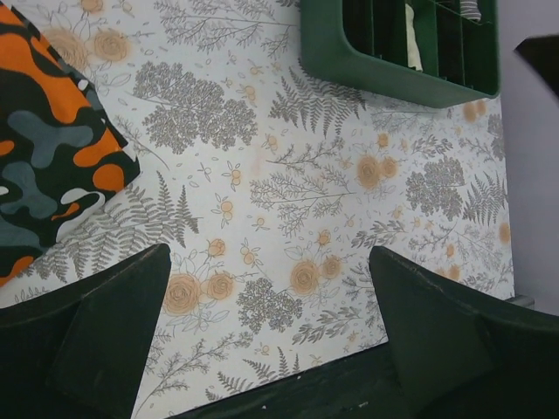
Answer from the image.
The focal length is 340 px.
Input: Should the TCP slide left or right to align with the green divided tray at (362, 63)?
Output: right
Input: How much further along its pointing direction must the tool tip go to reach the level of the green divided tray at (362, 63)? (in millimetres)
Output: 280
